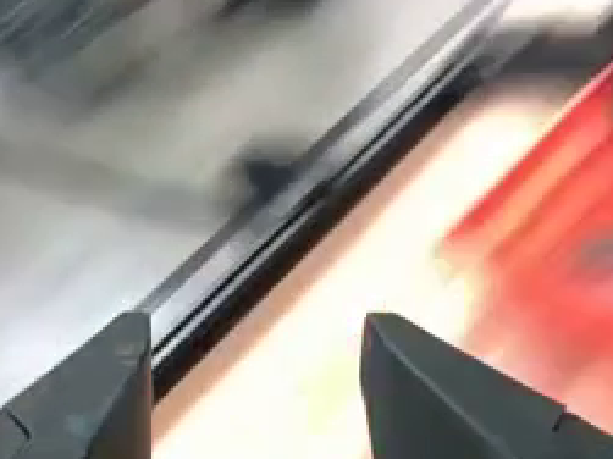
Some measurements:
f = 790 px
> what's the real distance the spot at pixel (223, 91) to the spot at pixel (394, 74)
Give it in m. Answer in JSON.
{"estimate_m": 0.75}
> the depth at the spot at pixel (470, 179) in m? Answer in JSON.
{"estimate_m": 0.51}
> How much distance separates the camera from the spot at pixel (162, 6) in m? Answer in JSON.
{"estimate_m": 3.77}
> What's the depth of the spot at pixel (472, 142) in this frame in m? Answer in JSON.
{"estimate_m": 0.54}
